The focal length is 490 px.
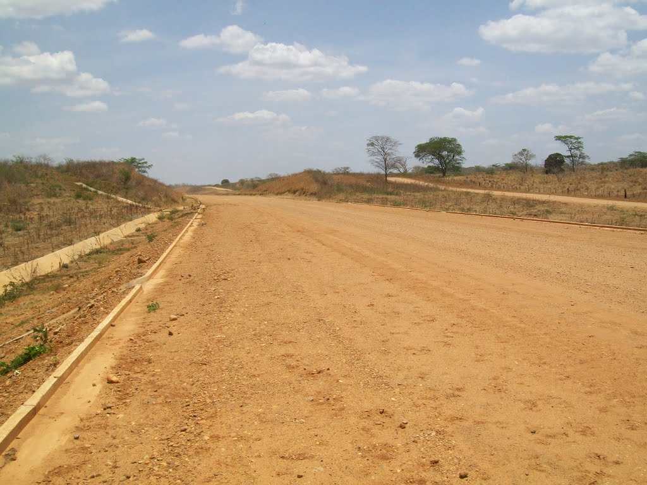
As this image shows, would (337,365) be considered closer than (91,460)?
No

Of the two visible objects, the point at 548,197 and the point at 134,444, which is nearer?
the point at 134,444

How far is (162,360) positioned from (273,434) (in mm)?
2306

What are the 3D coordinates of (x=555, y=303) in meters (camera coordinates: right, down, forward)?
(3.39, 0.89, 7.24)

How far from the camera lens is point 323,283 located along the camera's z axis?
9.18 m

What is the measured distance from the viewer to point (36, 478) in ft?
12.1

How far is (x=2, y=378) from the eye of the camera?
6133 millimetres

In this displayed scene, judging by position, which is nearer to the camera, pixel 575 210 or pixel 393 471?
pixel 393 471

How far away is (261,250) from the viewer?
13352 millimetres

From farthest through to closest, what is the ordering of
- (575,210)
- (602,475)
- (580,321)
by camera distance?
1. (575,210)
2. (580,321)
3. (602,475)

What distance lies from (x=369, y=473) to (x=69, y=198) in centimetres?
3165

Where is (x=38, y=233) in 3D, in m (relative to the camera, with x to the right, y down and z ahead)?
(-12.13, -0.36, 21.06)

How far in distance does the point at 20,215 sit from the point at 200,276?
19.5m

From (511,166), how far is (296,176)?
3127cm

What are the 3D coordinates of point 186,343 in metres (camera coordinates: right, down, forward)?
(-1.76, 1.31, 6.37)

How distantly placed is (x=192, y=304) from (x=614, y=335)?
241 inches

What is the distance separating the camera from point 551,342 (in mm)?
5750

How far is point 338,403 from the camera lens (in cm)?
459

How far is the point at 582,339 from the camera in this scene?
5.79 m

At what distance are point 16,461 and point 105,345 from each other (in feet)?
8.55

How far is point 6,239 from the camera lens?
20.2 metres

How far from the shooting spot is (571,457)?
359 cm

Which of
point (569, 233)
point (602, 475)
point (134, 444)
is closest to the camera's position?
point (602, 475)
